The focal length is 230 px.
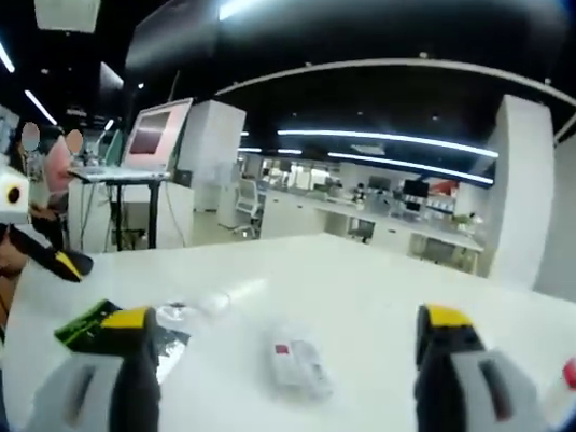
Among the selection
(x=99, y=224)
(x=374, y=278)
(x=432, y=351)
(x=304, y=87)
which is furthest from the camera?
(x=304, y=87)

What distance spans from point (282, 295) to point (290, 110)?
4746 mm

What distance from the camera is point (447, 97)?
7.426 feet

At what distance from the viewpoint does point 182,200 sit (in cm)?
188.1

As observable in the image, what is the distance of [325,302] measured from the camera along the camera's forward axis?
0.413 metres

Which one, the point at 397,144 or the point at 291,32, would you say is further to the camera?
the point at 397,144

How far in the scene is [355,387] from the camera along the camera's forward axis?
0.198 m

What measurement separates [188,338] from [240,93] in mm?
4741

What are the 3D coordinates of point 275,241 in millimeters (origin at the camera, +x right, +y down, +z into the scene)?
(-45, 91, 794)

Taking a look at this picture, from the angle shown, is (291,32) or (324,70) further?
(324,70)

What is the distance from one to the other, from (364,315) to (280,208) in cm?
266.3

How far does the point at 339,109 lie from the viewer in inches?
153.71

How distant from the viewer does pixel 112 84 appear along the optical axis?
931 millimetres

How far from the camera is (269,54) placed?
102.23 inches

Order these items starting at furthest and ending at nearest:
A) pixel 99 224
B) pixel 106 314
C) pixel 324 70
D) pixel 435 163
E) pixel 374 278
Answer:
pixel 435 163, pixel 324 70, pixel 99 224, pixel 374 278, pixel 106 314

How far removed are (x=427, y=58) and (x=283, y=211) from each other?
264.5 centimetres

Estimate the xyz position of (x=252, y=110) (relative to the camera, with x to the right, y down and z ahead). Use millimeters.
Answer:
(-829, -2475, 4867)

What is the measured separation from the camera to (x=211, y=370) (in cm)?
19.7

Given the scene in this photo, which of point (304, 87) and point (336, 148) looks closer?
point (304, 87)

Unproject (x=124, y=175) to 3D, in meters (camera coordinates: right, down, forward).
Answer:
(-0.400, -0.099, 0.443)

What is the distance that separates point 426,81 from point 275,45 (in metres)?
2.056

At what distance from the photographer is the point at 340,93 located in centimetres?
328.0

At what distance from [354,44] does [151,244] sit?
2.765 m
